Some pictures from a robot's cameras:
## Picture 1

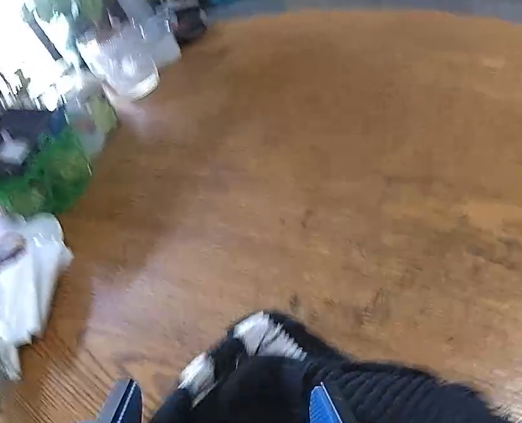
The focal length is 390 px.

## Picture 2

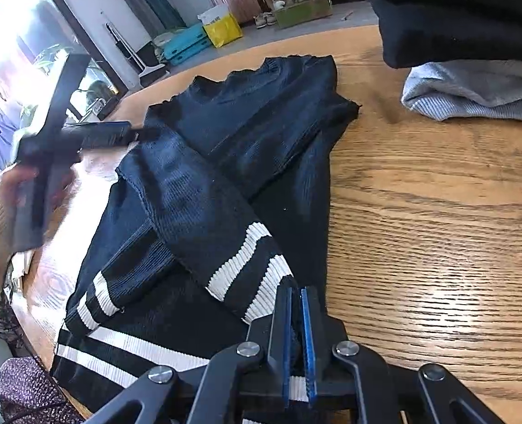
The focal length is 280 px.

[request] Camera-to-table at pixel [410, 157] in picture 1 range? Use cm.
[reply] 29.7
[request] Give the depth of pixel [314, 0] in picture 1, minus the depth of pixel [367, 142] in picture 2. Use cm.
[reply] 162.7
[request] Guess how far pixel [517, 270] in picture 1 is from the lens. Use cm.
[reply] 20.1
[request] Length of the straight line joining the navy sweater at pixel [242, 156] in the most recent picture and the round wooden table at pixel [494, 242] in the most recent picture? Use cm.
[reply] 23.7
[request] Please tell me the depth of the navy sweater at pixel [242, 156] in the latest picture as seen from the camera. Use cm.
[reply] 28.1
